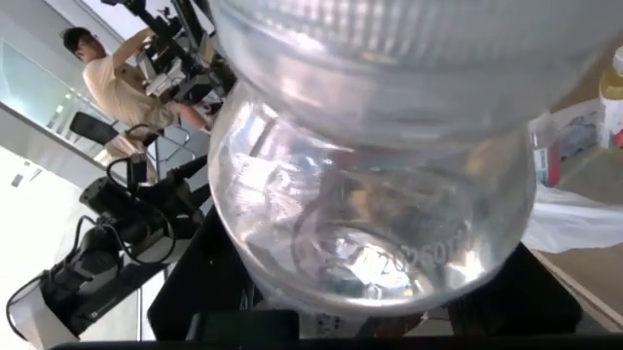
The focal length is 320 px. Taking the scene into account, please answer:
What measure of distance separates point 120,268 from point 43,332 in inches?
5.96

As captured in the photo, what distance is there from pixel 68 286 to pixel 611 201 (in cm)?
88.4

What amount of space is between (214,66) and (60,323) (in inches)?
43.11

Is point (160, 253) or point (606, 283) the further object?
point (160, 253)

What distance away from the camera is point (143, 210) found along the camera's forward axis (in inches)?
21.38

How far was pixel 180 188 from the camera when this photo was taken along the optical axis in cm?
56.6

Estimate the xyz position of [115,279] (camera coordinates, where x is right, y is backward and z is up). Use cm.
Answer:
(-34.2, -55.4, -18.8)

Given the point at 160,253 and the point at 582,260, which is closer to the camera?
the point at 582,260

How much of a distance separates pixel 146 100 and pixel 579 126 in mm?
2384

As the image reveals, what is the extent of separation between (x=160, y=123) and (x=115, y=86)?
429 mm

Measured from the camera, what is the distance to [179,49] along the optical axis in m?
1.517

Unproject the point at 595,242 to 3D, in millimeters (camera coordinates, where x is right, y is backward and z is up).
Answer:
(387, -423, -94)

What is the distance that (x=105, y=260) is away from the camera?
1.730 feet

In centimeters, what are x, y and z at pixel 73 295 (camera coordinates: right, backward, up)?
(-40.2, -53.5, -20.8)

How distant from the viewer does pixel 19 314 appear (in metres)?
0.516

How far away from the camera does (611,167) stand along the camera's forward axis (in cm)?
50.6

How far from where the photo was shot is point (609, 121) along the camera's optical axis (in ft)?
1.447

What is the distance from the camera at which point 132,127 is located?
2.333 metres

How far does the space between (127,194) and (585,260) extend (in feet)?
2.373

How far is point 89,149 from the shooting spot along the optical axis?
96.85 inches
